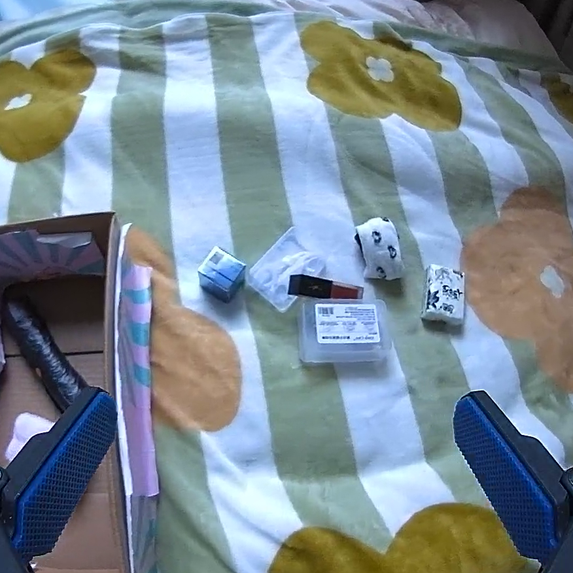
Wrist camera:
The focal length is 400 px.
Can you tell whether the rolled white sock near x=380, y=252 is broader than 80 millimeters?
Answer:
No.
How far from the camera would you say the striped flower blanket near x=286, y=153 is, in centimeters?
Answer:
Roughly 47.6 centimeters.
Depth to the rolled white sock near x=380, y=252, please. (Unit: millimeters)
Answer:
It's about 422 millimeters away.
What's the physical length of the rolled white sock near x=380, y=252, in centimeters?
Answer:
close to 6.9 centimeters
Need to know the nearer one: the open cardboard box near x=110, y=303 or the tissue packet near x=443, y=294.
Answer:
That would be the open cardboard box.
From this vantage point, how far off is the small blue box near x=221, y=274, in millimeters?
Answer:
About 393 millimeters from the camera.
